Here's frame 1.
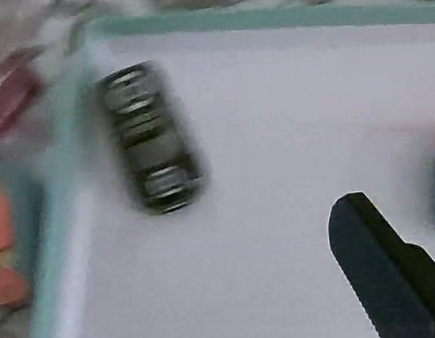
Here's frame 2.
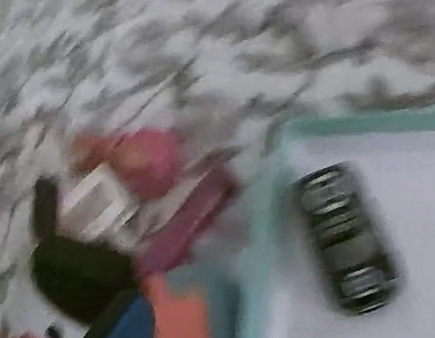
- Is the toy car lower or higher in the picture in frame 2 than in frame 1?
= lower
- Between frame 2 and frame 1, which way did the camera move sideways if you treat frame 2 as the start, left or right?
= right
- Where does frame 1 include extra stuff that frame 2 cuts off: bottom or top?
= bottom
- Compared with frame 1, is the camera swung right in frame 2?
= no
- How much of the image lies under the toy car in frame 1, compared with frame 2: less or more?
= more
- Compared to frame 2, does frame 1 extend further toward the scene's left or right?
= right
